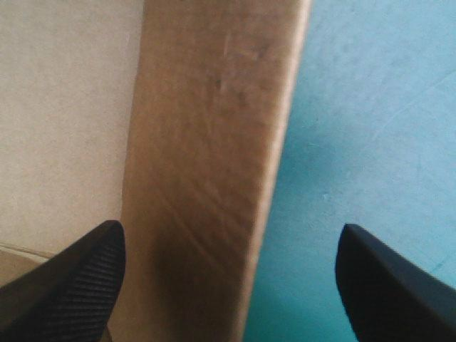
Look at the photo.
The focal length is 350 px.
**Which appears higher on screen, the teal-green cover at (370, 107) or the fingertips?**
the teal-green cover at (370, 107)

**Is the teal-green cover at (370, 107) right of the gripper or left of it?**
right

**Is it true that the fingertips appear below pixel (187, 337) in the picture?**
no

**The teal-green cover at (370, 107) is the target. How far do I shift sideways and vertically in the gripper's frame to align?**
6.9 cm right, 3.4 cm up

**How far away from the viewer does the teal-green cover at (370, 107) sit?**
17.4 cm

